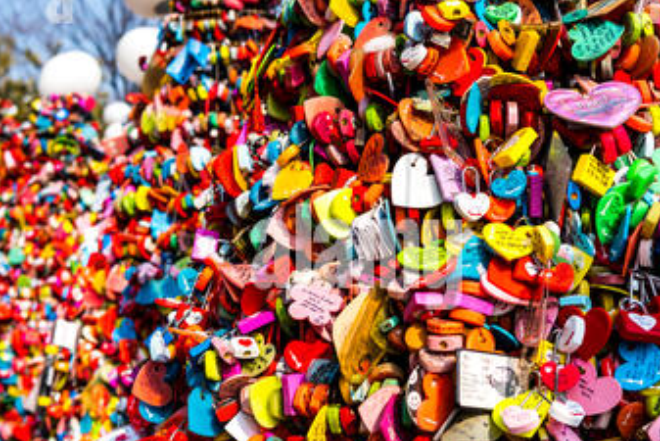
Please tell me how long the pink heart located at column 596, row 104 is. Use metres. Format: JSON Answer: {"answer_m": 0.088}
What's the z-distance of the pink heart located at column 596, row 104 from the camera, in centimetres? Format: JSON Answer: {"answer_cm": 115.5}
